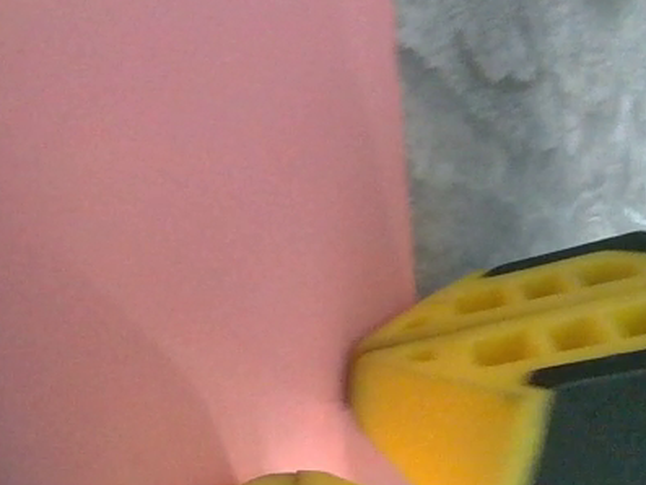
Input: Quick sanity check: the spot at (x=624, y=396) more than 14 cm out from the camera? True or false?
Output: false
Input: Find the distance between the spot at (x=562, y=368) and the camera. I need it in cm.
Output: about 10.0 cm
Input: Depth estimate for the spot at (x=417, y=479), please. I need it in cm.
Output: about 11.5 cm
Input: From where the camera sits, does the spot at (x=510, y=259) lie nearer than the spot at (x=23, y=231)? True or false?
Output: false
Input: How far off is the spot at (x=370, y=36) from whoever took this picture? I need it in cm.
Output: about 12.0 cm
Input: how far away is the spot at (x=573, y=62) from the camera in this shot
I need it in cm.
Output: about 19.2 cm
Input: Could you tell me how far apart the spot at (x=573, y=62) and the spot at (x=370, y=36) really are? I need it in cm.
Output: about 9.8 cm
